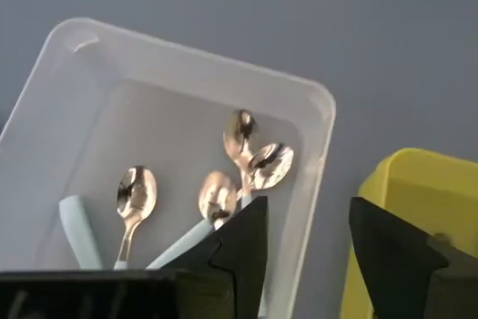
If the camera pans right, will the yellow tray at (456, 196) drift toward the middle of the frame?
Yes

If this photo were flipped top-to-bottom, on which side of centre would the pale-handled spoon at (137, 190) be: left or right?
Left

